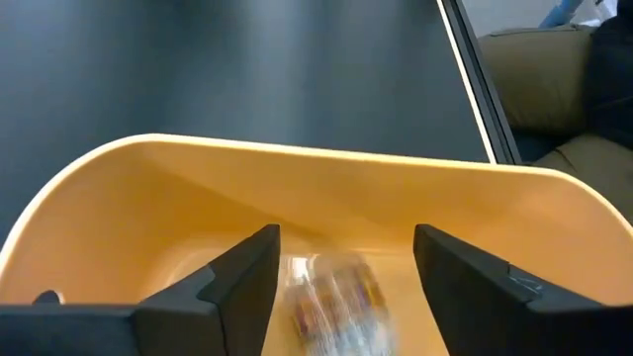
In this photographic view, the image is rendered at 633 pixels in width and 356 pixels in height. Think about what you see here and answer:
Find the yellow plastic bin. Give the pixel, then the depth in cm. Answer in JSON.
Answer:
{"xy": [296, 183], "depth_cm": 12.7}

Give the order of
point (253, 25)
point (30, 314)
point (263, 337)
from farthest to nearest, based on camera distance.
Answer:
point (253, 25) > point (263, 337) > point (30, 314)

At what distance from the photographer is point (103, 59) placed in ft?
0.68

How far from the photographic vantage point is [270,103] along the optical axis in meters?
0.21

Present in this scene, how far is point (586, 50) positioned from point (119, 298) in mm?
709

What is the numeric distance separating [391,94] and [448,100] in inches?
1.68

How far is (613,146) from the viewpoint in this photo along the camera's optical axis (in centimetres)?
48.7

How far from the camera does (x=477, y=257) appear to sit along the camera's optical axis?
7.8cm

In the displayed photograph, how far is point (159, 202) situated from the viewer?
0.14 metres

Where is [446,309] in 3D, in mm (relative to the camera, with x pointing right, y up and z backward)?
(34, -34, -84)

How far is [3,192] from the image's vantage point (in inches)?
6.59

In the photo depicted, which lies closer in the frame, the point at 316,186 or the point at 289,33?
the point at 316,186

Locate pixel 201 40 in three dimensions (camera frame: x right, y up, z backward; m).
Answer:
(-0.083, 0.099, -0.224)

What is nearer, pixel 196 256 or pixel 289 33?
pixel 196 256

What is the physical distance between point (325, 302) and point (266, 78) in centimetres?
14.7

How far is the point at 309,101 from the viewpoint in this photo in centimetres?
21.4

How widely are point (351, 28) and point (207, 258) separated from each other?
196mm

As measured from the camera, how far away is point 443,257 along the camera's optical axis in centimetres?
8.5
